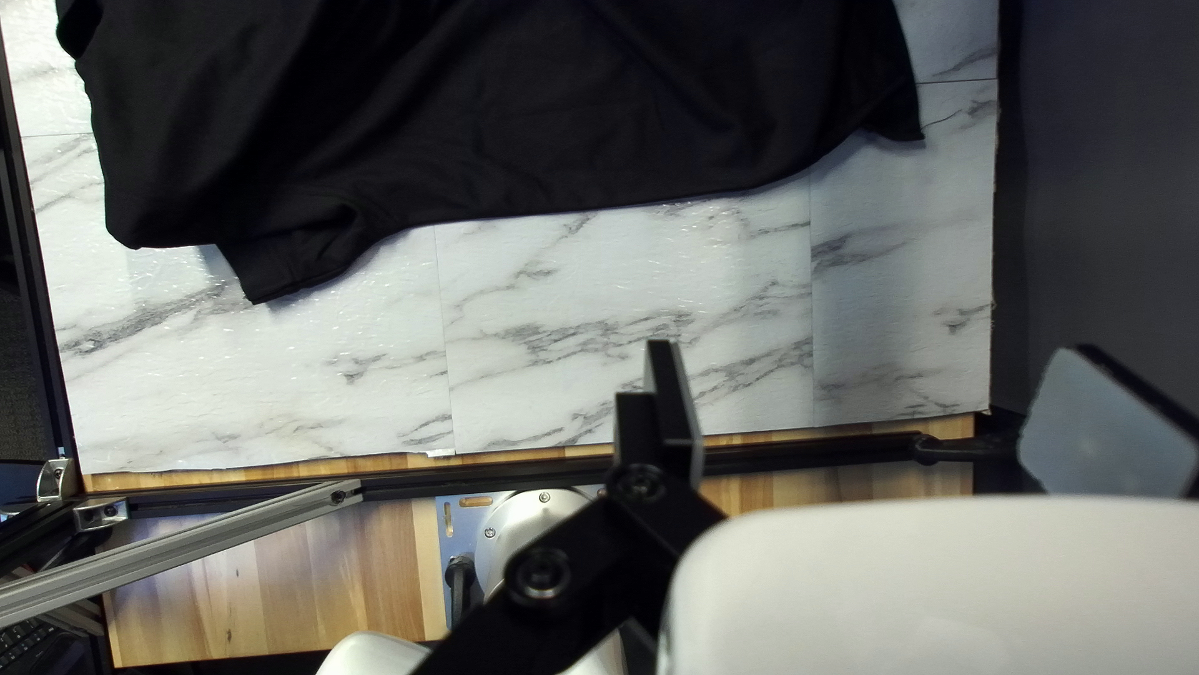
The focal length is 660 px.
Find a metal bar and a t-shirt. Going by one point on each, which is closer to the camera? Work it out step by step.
Metal bar: pixel (93, 575), depth ≈ 42.3 cm
T-shirt: pixel (314, 125), depth ≈ 51.0 cm
Comparison: 42.3 < 51.0
Closer: metal bar
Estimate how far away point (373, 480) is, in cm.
55.5
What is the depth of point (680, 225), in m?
0.54
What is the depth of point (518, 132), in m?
0.52
